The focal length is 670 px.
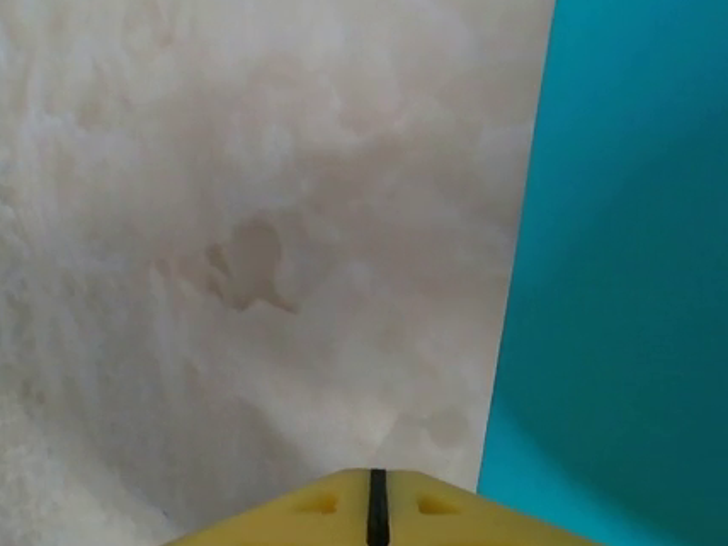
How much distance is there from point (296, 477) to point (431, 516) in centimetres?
12.7

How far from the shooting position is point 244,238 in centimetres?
19.5

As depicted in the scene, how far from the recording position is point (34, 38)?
0.957 ft

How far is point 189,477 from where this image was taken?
248mm

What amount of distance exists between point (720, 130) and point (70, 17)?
0.249 meters

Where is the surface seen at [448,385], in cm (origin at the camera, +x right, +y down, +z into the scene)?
(1.8, 2.4, 14.6)

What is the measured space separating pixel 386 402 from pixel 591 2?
9.9 cm

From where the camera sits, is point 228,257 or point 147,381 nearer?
point 228,257

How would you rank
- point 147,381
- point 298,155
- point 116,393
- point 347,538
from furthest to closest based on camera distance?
point 116,393
point 147,381
point 298,155
point 347,538

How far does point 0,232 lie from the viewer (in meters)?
0.375

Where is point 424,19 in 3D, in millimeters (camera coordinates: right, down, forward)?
(12, -51, 134)

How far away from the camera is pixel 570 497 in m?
0.118

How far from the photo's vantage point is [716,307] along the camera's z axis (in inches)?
3.69

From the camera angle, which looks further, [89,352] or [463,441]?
[89,352]

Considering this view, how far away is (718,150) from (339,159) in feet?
0.290

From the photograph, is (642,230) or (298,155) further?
(298,155)

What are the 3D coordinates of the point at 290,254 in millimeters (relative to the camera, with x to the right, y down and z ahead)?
(-20, -5, 180)

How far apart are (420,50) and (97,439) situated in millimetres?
254

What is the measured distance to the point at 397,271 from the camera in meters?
0.152

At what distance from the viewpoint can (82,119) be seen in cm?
26.7

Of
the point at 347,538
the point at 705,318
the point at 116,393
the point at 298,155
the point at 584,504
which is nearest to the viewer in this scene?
the point at 347,538

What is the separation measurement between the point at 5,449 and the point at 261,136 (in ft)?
1.205

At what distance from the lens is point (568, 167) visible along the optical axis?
0.110 meters
